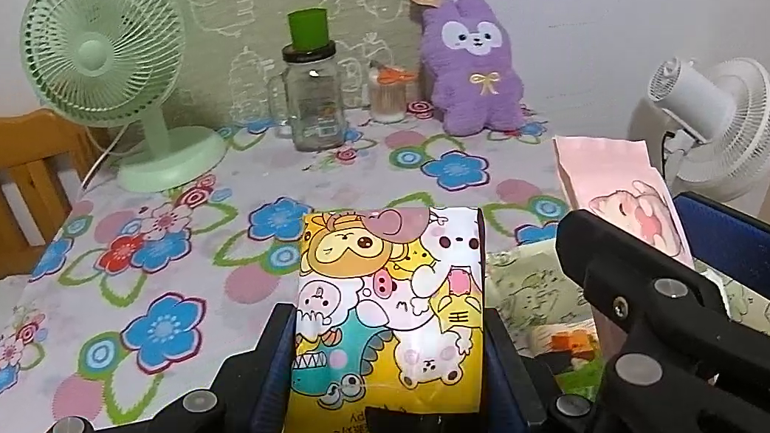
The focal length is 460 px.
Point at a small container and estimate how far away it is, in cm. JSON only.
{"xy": [393, 93], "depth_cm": 64.7}
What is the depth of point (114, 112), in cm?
46.8
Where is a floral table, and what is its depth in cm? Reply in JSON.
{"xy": [171, 243], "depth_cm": 46.1}
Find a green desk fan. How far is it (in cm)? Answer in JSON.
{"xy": [105, 59], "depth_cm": 41.3}
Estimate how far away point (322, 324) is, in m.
0.104
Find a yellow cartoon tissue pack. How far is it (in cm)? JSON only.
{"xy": [389, 317], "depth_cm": 10.5}
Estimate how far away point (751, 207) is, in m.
1.003
